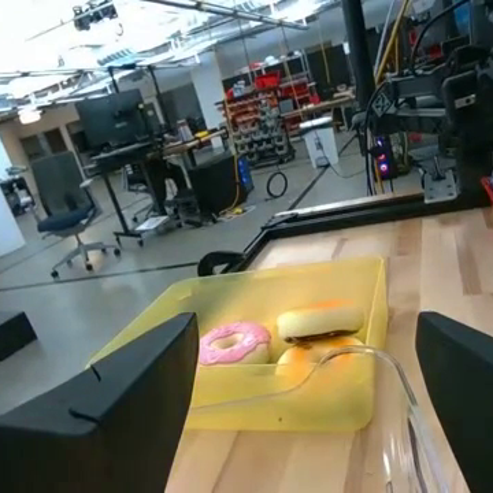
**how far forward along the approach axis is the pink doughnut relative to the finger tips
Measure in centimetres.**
30.1 centimeters

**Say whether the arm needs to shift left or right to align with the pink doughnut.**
left

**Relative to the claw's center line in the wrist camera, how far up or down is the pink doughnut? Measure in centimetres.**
down by 19.0 centimeters

